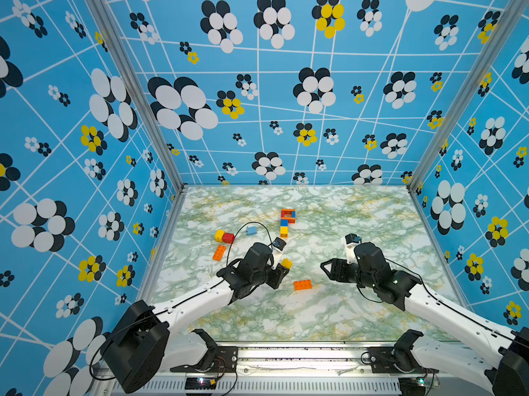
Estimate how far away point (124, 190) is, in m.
0.84
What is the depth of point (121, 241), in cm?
83.4
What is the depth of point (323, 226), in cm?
107.5
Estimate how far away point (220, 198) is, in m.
1.18
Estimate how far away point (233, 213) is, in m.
1.12
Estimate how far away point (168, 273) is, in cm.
93.6
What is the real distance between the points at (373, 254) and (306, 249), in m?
0.42
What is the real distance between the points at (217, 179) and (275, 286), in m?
0.70
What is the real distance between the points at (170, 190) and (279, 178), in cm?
54.0
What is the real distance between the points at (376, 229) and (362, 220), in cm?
7.1
